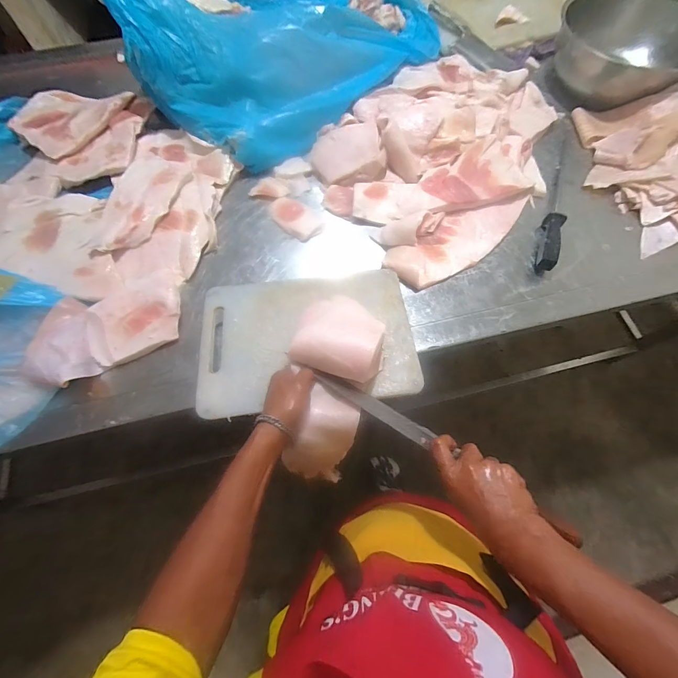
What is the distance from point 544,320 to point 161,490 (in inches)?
53.67

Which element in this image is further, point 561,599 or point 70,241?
point 70,241

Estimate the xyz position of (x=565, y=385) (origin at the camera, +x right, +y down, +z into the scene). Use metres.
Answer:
(0.856, 0.175, 1.277)

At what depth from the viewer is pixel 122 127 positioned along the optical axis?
2.338 feet

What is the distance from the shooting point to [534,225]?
66.4 centimetres

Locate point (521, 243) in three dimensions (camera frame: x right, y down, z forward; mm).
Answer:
(352, -184, 652)

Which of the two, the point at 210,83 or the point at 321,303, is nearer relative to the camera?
the point at 321,303

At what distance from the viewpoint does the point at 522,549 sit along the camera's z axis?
12.68 inches

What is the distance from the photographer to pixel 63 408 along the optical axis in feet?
1.738

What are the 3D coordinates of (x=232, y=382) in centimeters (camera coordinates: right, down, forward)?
(-16.4, 6.8, 52.2)

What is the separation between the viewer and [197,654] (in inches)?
11.95

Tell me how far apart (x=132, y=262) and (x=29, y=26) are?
6.392ft

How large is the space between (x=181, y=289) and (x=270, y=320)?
0.579 feet

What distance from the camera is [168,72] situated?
655mm

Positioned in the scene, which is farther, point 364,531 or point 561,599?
point 364,531

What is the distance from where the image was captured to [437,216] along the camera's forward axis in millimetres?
623

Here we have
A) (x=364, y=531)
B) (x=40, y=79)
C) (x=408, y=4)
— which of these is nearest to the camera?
(x=364, y=531)

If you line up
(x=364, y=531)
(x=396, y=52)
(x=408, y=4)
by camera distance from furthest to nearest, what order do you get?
(x=408, y=4), (x=396, y=52), (x=364, y=531)

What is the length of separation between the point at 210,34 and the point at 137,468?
1.279 metres

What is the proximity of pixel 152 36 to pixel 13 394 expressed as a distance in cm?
66.3

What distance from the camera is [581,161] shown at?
723 millimetres

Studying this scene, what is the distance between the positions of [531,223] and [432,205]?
205 mm

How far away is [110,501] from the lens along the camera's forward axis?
1.173 metres
